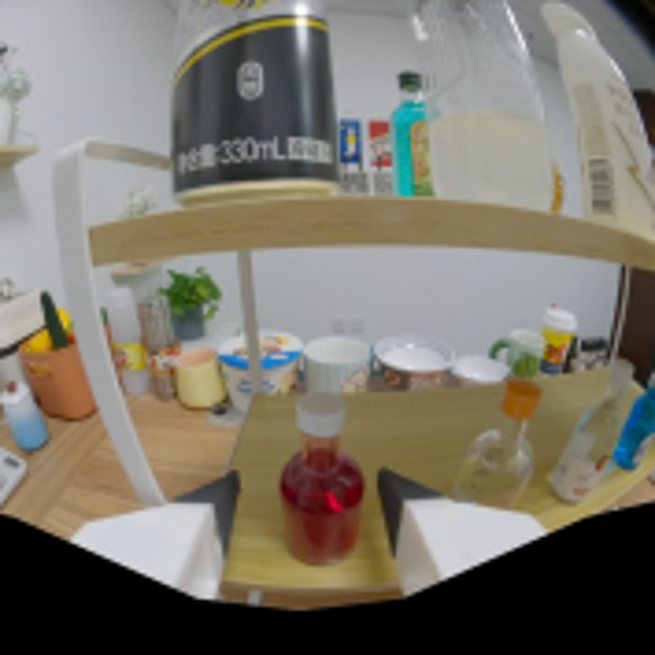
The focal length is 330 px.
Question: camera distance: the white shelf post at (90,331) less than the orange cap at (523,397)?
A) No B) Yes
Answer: B)

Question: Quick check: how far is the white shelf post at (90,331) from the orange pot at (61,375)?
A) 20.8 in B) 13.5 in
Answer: A)

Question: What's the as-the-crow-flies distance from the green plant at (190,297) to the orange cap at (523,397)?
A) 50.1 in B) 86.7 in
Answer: A)

